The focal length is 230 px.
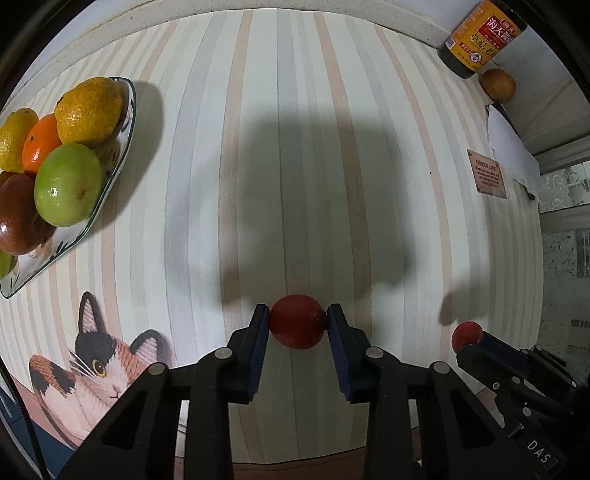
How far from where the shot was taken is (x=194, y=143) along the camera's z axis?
134mm

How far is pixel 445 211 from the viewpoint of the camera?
0.16 metres

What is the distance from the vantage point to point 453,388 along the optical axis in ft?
0.16

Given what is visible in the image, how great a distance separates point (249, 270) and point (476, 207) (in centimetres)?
21.3

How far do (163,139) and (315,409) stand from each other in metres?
0.23

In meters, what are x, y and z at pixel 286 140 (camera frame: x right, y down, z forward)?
(-0.007, -0.076, 0.143)

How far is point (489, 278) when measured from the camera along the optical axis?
0.17m

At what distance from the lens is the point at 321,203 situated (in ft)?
0.47

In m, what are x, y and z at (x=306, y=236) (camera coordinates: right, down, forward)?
(0.006, -0.009, 0.141)

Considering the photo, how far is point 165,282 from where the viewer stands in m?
0.13

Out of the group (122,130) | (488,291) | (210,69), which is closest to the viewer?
(122,130)

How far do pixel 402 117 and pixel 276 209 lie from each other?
141 mm

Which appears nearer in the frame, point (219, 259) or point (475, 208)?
point (219, 259)

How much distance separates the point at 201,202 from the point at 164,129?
0.236 ft

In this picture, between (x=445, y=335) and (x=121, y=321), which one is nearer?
(x=121, y=321)

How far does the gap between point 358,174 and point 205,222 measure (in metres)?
0.11

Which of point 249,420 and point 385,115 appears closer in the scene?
point 249,420

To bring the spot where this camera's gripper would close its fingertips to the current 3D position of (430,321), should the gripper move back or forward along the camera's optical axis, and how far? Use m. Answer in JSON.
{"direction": "forward", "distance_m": 0.021}

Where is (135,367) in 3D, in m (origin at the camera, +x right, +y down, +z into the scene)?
(-0.119, 0.086, 0.119)

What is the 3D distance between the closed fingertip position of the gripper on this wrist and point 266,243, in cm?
4.4

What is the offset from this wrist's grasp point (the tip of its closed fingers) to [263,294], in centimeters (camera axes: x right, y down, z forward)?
(-2.0, -0.9, 0.5)

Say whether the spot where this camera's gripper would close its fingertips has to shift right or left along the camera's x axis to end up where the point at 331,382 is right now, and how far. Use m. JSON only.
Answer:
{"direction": "right", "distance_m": 0.025}

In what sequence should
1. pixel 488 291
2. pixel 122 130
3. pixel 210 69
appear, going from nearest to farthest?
pixel 122 130
pixel 210 69
pixel 488 291

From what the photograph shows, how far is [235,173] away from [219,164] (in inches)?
0.53

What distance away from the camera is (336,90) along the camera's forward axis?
0.15m

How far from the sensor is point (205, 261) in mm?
132

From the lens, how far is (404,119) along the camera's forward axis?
0.16 m
